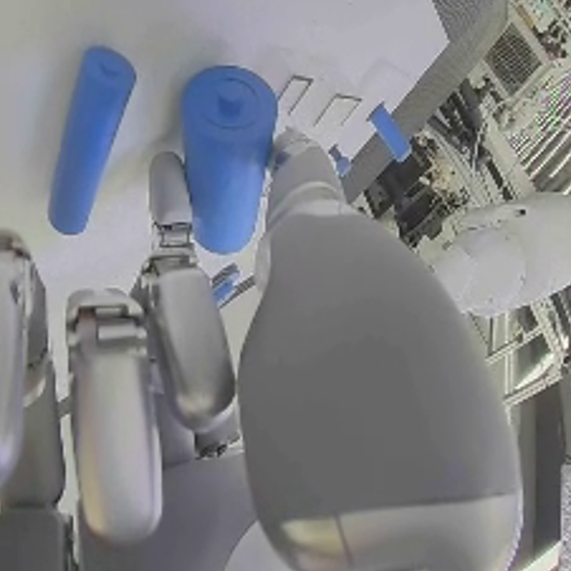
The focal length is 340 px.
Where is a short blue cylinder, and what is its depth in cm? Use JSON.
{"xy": [104, 77], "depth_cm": 7.4}
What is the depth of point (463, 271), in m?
0.340
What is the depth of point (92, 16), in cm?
7.1
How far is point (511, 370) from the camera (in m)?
2.254
